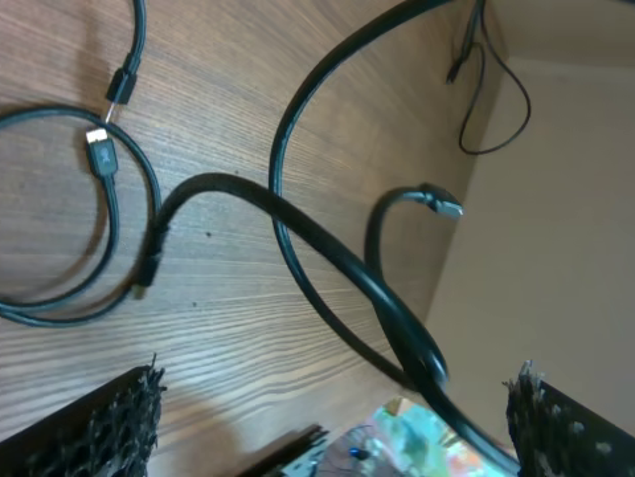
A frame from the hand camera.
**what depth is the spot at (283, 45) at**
~360 mm

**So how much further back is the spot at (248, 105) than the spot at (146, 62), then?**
~77 mm

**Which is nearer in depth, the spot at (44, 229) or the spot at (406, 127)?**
the spot at (44, 229)

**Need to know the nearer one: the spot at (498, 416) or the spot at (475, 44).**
the spot at (475, 44)

